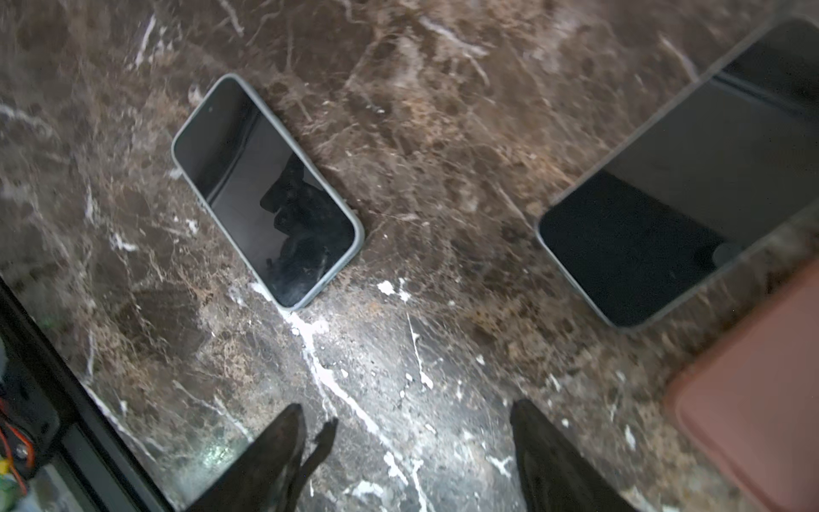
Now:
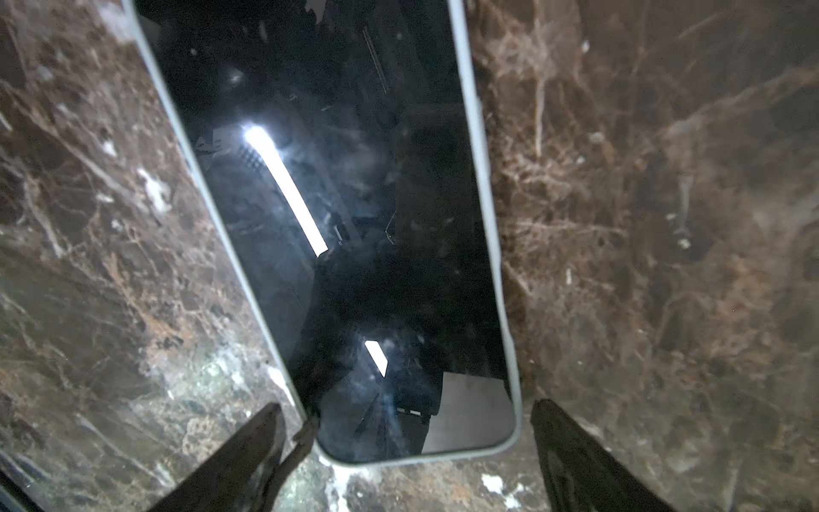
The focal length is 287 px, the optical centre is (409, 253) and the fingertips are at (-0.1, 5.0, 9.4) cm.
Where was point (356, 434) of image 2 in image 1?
[293, 283]
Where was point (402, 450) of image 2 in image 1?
[315, 279]
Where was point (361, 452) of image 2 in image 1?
[297, 293]
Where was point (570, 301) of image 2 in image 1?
[355, 162]
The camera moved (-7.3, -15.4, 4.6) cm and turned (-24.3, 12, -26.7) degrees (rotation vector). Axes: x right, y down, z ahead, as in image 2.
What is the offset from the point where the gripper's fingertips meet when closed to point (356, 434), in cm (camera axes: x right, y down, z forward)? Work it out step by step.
Same point in image 1: (293, 283)
Lens distortion: small
With the camera's turn undone = (293, 283) rotated by (24.3, -12, 26.7) degrees = (231, 71)
Disparity in y = 71 - 434 = -363 px
Pixels from centre = 71 - 253 = -182 px
Depth = (focal length × move down - pixels from centre × move ahead) / disparity = (287 × (-15.4) - (-182) × 4.6) / (-363) = (-4419.8 - (-837.2)) / (-363) = -3582.6 / (-363) = 9.9 cm
Right of the camera ≈ -1.8 cm
Down from the camera ≈ 5.8 cm
Offset = (right, down, depth) - fingertips = (-1.8, 5.8, 9.9) - (-0.1, 5.0, 9.4) = (-1.7, 0.8, 0.5) cm
Would the fingertips close on that exact spot? yes
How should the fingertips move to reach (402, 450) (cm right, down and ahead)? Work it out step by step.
Same point in image 1: (315, 279)
Lens distortion: small
With the camera's turn undone = (315, 279) rotated by (24.3, -12, 26.7) degrees = (261, 82)
Disparity in y = 82 - 450 = -368 px
Pixels from centre = 82 - 253 = -171 px
Depth = (focal length × move down - pixels from centre × move ahead) / disparity = (287 × (-15.4) - (-171) × 4.6) / (-368) = (-4419.8 - (-786.6)) / (-368) = -3633.2 / (-368) = 9.9 cm
Right of the camera ≈ -0.3 cm
Down from the camera ≈ 6.4 cm
Offset = (right, down, depth) - fingertips = (-0.3, 6.4, 9.9) - (-0.1, 5.0, 9.4) = (-0.2, 1.4, 0.5) cm
Would the fingertips close on that exact spot? maybe
